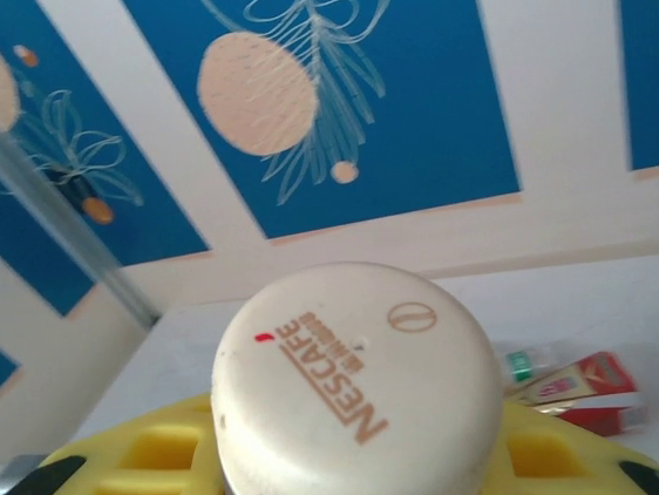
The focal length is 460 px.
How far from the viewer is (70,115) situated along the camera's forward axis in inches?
28.96

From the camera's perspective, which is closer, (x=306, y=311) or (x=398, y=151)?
(x=306, y=311)

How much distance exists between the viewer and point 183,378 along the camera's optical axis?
799mm

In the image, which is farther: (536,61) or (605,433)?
(536,61)

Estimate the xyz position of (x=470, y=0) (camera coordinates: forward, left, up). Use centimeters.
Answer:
(47.4, -14.8, 25.9)

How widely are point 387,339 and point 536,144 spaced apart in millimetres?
564

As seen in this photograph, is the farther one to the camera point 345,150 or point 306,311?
point 345,150

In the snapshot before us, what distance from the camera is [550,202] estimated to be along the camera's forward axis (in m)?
0.597

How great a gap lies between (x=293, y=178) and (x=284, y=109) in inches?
4.31

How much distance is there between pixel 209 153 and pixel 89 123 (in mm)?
206

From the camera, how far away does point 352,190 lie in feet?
2.216

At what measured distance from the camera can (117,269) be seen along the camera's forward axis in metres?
0.964

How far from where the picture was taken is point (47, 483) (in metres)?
0.061

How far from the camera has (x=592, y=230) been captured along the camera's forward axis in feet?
1.982

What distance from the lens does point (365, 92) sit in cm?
57.3

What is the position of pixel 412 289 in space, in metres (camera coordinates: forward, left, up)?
(0.072, -0.013, -0.007)

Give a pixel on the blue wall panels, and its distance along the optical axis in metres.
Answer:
[321, 80], 0.579 metres

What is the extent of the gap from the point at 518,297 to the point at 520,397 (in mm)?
211
